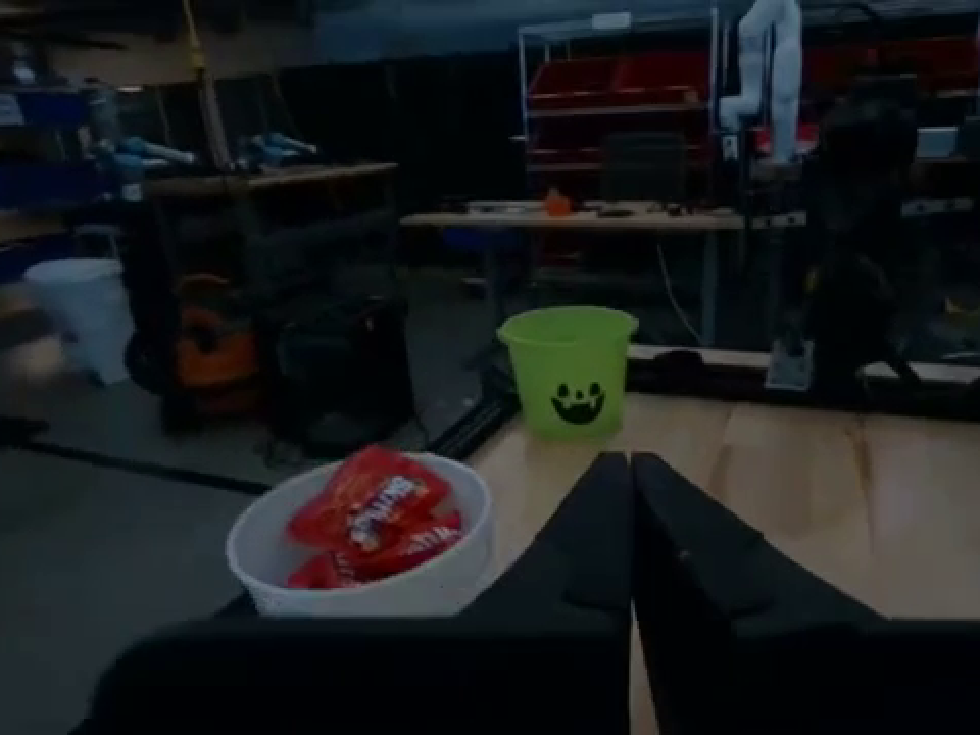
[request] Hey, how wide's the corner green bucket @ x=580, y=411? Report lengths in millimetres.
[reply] 119 mm.
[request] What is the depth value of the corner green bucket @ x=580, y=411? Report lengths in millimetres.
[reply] 705 mm.
